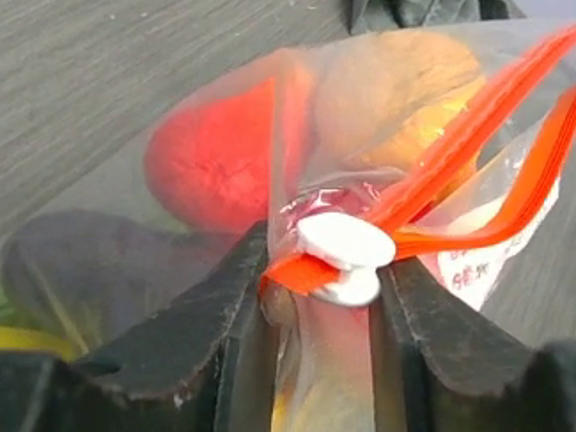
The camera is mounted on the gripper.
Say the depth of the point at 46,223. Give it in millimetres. 326 mm
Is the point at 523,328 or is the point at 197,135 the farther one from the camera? The point at 523,328
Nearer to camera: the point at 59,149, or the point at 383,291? The point at 383,291
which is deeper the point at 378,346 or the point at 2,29 The point at 2,29
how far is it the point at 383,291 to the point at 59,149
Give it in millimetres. 275 mm
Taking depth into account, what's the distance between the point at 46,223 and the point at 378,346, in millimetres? 240 mm
